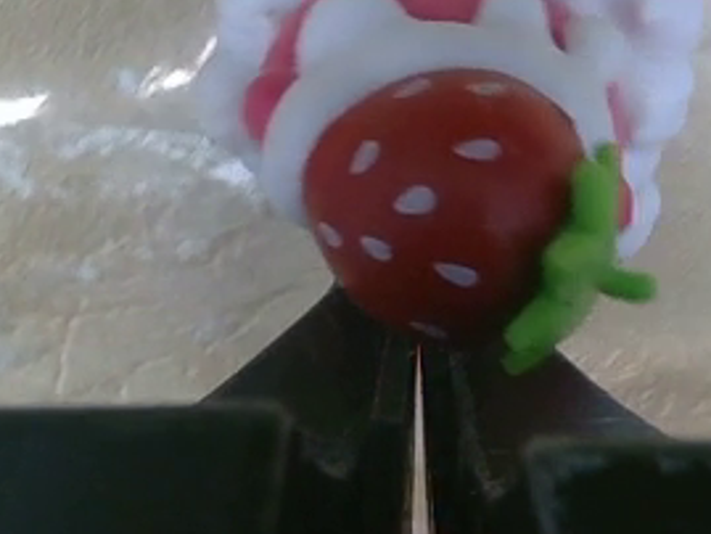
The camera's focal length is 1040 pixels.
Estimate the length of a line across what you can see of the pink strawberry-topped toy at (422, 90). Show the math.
Actual span ≈ 5.6 cm
Edges: (219, 30), (656, 161)
Apparent span = √((656 − 219)² + (161 − 30)²) = 456 px
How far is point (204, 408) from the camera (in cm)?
3.5
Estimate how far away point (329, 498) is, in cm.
4.3
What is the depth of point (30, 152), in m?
0.152
